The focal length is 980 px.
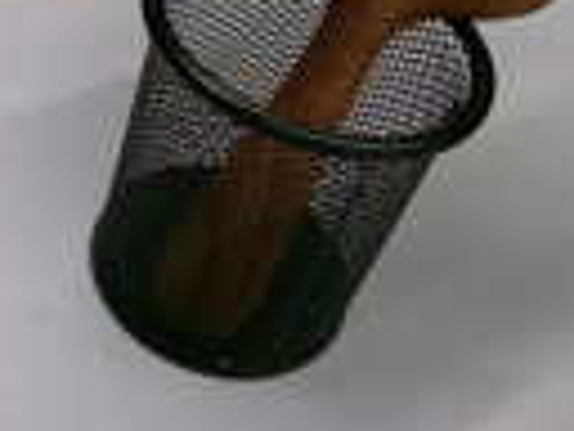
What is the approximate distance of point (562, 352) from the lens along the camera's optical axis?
33.7 cm

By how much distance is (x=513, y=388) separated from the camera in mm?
320

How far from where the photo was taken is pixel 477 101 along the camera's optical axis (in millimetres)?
245

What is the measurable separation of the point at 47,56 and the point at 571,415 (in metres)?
0.219

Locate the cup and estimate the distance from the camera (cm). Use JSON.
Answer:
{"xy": [293, 168], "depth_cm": 22.7}

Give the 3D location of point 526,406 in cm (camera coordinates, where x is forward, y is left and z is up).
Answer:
(31.6, -7.2, -5.9)

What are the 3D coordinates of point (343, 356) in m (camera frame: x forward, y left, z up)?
(0.307, -0.016, -0.044)

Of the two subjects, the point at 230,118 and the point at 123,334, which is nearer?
the point at 230,118

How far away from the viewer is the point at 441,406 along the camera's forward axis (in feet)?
1.003

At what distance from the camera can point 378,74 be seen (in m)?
0.287

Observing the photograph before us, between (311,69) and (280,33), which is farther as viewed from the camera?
(280,33)

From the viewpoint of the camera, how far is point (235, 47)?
0.293 m

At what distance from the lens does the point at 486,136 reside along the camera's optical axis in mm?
405

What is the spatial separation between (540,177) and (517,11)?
146 millimetres

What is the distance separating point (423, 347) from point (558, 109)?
157 mm

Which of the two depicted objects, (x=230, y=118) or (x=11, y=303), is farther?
(x=11, y=303)

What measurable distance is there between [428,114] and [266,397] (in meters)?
0.092

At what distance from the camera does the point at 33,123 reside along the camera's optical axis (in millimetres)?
334
